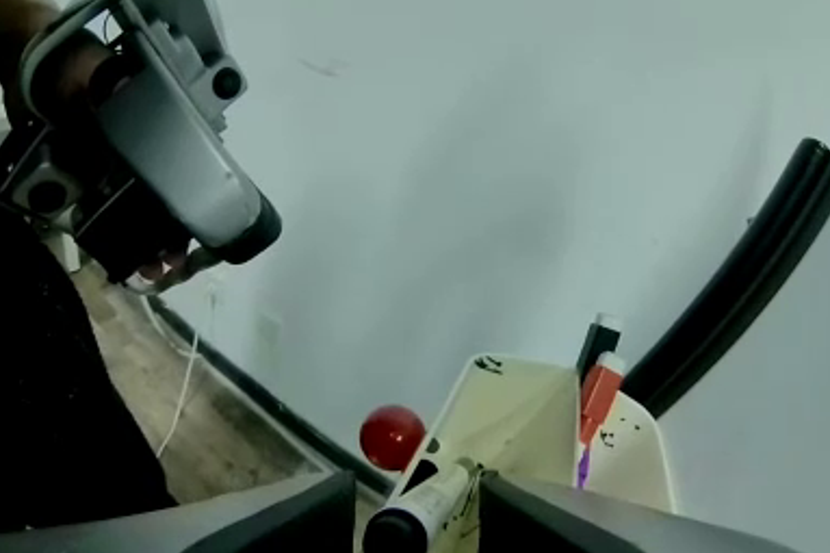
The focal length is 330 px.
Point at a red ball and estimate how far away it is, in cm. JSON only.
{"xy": [393, 436], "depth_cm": 13.9}
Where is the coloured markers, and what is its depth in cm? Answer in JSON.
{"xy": [594, 404], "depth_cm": 13.5}
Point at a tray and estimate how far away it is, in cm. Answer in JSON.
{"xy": [516, 404], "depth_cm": 17.6}
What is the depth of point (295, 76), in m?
0.608
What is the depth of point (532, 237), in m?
0.559
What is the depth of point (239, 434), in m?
0.925
